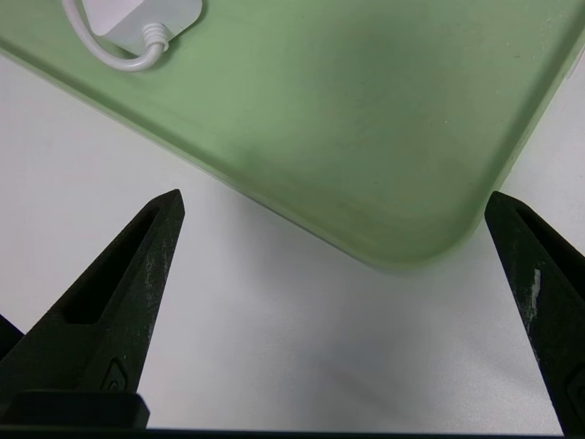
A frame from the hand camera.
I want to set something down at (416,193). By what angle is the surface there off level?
0°
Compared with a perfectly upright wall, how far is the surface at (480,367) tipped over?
90°
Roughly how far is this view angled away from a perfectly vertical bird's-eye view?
16°
